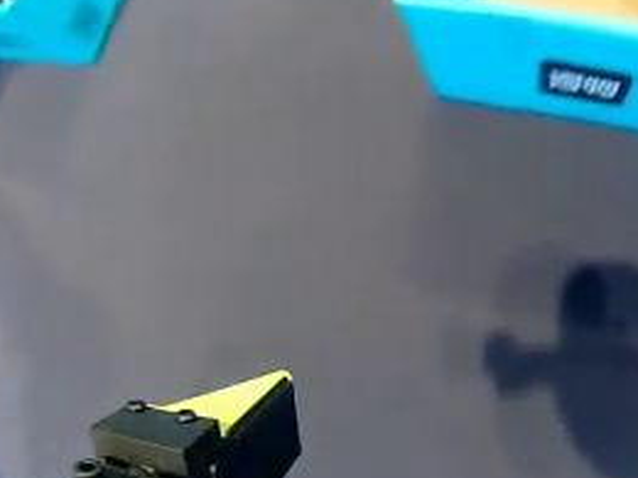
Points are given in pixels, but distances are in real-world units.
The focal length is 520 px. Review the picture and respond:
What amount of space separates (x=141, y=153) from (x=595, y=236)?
41.3 centimetres

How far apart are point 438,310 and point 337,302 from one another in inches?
3.04

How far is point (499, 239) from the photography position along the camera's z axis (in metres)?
0.348

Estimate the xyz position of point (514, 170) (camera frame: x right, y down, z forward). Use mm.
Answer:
(139, -49, 348)

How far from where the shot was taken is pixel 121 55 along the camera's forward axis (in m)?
0.521

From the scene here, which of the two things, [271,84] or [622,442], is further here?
[271,84]

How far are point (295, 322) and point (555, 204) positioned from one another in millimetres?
216

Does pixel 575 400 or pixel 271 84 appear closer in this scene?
pixel 575 400

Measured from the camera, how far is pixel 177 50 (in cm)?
48.7

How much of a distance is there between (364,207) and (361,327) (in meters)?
0.090

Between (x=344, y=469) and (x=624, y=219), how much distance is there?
28.4cm

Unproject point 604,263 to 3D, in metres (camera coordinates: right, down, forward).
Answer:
(0.195, 0.020, 0.317)

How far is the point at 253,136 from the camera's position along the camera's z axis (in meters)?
0.436

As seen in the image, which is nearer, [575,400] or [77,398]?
[575,400]

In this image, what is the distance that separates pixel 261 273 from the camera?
1.377 feet

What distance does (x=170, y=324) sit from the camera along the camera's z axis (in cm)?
45.2

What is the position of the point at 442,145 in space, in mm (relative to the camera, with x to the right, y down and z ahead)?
(91, -69, 371)

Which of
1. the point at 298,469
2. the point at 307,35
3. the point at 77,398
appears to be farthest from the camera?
the point at 77,398

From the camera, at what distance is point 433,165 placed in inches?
14.66

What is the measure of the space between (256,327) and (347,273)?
0.298 ft

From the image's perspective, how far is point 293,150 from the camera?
1.376 feet

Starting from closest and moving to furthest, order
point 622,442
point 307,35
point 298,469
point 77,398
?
point 622,442, point 298,469, point 307,35, point 77,398

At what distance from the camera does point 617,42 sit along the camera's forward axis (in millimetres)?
208
